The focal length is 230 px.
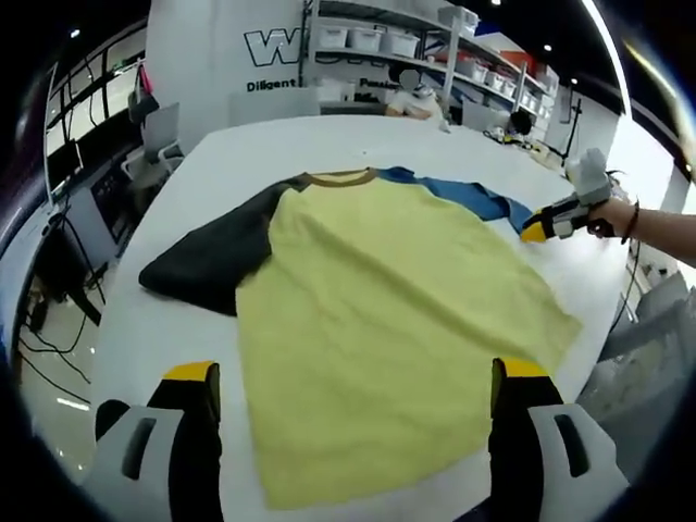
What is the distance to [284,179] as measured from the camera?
36.5cm

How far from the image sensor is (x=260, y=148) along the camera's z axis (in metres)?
0.52

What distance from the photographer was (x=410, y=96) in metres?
1.56

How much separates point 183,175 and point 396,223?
1.644 feet

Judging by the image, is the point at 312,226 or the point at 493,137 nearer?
the point at 312,226

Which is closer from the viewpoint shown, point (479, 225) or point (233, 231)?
point (233, 231)

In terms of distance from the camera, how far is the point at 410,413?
0.14 meters

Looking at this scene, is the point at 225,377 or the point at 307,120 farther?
the point at 307,120

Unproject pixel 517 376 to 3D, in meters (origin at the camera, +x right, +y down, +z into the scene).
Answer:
(0.069, 0.049, 0.070)

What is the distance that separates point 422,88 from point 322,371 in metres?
2.13

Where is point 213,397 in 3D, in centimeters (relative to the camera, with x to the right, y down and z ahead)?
(-6.0, 5.9, 7.3)

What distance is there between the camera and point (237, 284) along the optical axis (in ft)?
0.67

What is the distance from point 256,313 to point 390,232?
0.18m

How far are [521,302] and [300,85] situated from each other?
9.007ft

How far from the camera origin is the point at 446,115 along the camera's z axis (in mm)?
2076

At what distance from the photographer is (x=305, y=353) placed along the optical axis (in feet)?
0.55

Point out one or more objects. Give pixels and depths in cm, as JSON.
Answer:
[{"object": "dark sleeve", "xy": [207, 261], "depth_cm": 20.7}, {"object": "garment", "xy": [381, 326], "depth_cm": 18.9}, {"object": "white table", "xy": [218, 163], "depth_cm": 44.9}, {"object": "blue sleeve", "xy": [473, 197], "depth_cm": 38.3}]

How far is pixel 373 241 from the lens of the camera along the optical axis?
264 millimetres
